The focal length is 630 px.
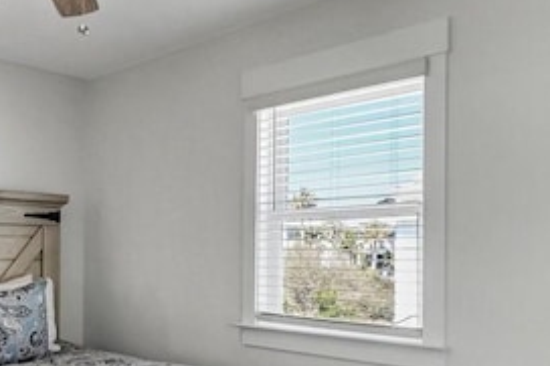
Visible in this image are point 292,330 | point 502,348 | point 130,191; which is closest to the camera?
point 502,348

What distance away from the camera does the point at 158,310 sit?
3.71 m

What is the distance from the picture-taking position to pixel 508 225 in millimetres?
2510

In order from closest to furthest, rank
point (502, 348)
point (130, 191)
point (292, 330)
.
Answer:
point (502, 348)
point (292, 330)
point (130, 191)

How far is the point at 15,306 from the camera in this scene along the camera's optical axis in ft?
9.85

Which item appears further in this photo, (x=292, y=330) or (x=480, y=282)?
(x=292, y=330)

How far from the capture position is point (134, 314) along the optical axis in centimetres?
385

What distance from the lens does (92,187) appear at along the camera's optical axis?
4269mm

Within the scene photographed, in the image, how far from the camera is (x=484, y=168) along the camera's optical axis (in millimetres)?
2586

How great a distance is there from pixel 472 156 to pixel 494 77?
0.31m

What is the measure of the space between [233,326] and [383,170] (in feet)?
3.76

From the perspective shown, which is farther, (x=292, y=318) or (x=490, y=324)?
(x=292, y=318)

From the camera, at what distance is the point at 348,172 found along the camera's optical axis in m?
3.01

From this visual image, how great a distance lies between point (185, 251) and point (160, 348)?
24.4 inches

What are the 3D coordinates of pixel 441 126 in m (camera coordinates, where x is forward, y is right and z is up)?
(2.69, 0.67, 0.21)

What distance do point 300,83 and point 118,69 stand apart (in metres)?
1.54

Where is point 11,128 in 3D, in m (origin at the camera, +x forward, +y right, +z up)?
(3.95, -1.68, 0.34)

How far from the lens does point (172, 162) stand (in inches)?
147

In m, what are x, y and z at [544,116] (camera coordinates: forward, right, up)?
(2.48, 0.98, 0.23)

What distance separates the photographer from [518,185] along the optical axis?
2506 millimetres

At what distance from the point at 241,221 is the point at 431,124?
1.12 meters

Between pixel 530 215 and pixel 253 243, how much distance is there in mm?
1352

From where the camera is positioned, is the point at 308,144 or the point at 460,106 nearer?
the point at 460,106
